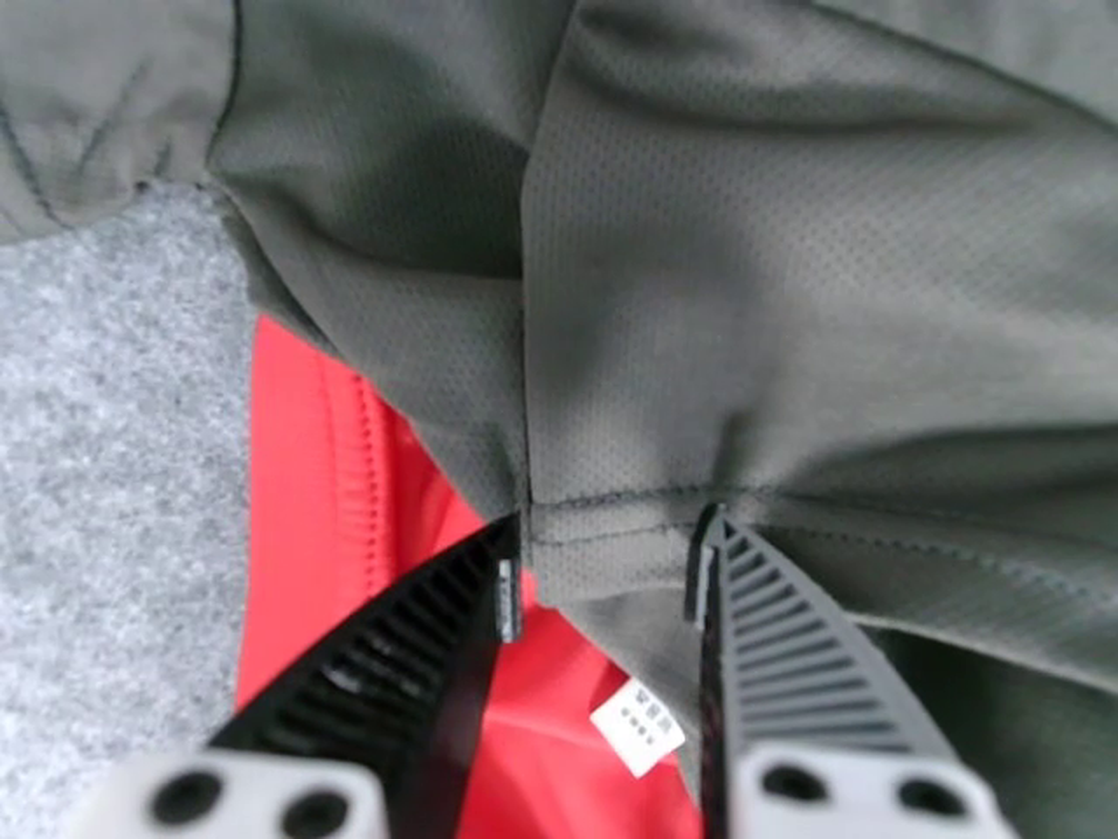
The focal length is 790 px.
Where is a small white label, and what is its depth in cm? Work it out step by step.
Pixel: (640, 724)
Opposite edges: (612, 746), (664, 705)
Span in the image = √((664 − 612)² + (746 − 705)²) = 66 px
True span ≈ 1.3 cm
Depth = focal length × true span / span in the image = 790 × 1.3 / 66 = 15.6 cm
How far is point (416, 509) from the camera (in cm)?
14.7
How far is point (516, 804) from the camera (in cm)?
15.8
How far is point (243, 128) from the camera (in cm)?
13.0
